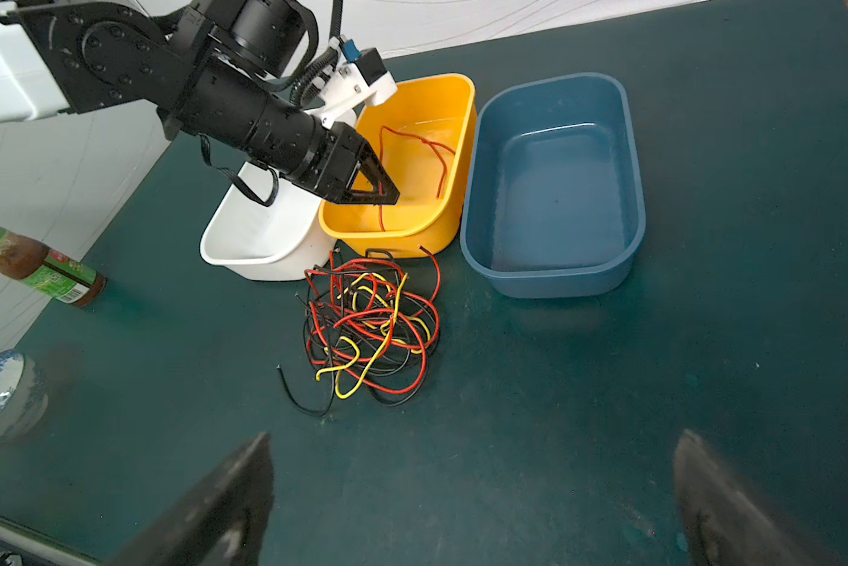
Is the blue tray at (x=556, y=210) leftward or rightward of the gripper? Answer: Right
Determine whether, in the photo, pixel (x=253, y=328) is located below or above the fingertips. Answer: Above
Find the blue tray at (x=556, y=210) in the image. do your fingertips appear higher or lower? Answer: Lower
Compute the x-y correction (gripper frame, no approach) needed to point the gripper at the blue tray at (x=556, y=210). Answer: 0.096m right and 0.097m down
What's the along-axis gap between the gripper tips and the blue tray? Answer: ~0.340m
